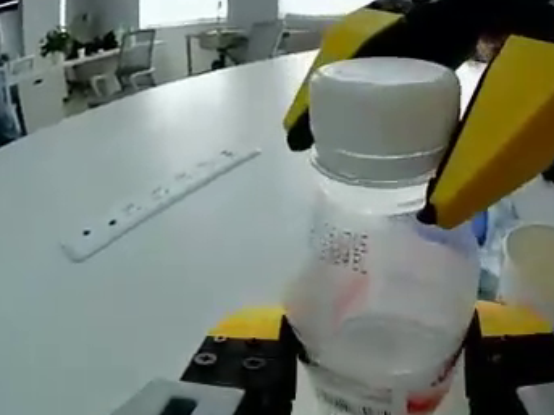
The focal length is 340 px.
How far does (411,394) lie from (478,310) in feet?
0.113

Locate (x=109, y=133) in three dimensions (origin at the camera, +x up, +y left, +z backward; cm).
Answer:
(12.7, 34.2, -60.7)

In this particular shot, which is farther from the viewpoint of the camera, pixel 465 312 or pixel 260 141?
pixel 260 141

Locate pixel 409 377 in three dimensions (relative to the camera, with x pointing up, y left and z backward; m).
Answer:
(-0.049, -0.033, -0.082)

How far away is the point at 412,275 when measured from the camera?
0.072 metres

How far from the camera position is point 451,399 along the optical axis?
0.154m

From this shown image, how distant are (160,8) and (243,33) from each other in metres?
1.620

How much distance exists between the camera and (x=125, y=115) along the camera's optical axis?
2.321 feet

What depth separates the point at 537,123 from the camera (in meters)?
0.050

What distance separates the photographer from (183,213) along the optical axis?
1.161 feet

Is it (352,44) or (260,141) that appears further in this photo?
(260,141)

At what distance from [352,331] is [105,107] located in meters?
0.904

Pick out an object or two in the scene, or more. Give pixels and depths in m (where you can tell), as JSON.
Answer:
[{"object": "long white power strip", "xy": [159, 202], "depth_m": 0.376}, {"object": "white screw cap", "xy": [383, 112], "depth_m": 0.058}, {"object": "round white table", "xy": [49, 306]}]

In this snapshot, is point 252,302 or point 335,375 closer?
point 335,375

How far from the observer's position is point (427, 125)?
5.8 cm

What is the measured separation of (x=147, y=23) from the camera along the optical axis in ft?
12.207

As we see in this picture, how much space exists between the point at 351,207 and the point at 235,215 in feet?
0.914

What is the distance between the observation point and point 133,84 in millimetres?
2434
